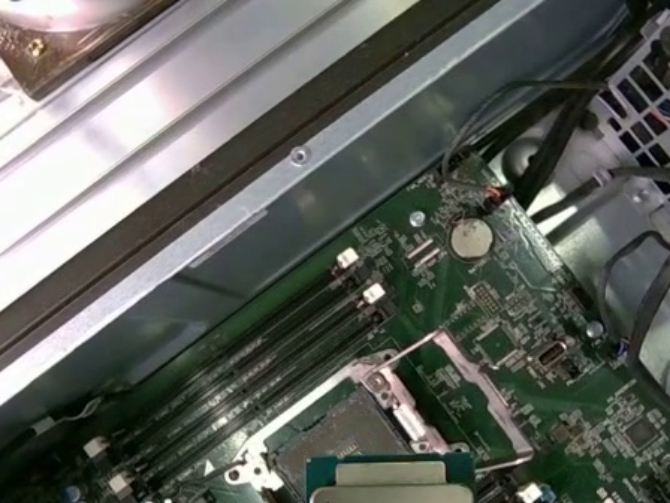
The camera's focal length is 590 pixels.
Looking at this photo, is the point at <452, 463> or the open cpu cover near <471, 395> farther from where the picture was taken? the open cpu cover near <471, 395>
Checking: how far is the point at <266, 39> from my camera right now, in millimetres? 333 millimetres
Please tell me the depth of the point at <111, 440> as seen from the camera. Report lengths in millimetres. 278 millimetres
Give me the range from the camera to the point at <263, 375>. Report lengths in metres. 0.285 metres
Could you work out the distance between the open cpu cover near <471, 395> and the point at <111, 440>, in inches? 6.8 inches
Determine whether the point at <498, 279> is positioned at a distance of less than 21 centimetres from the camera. no
